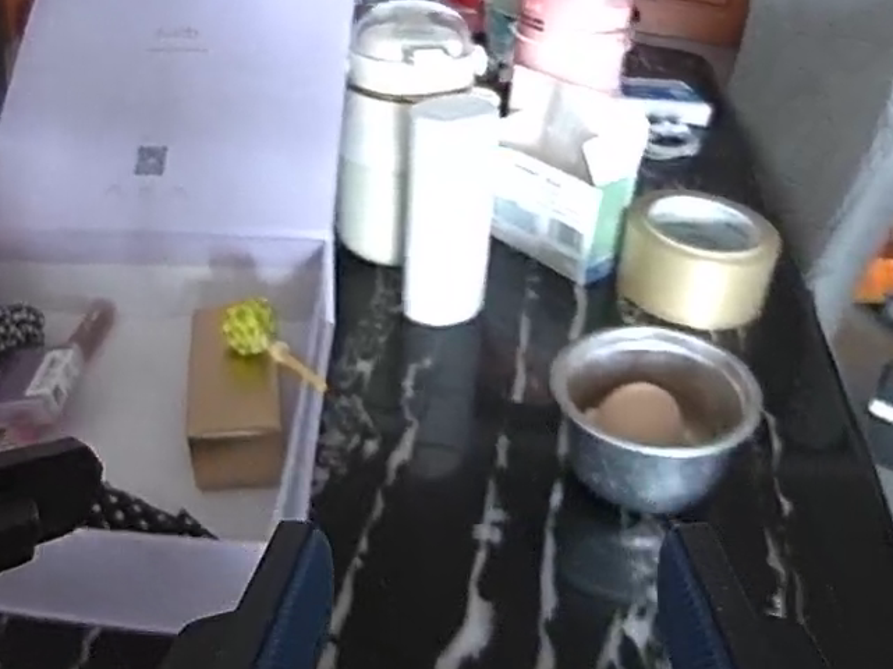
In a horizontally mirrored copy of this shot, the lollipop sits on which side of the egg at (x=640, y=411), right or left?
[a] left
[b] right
b
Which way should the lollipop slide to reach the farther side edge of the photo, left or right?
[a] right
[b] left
a
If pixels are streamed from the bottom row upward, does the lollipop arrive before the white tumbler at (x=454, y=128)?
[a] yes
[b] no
a
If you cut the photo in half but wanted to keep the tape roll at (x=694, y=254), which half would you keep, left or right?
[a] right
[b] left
a
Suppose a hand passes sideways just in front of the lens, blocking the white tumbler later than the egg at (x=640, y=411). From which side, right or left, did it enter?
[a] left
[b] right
b
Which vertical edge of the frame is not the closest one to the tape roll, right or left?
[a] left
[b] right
a
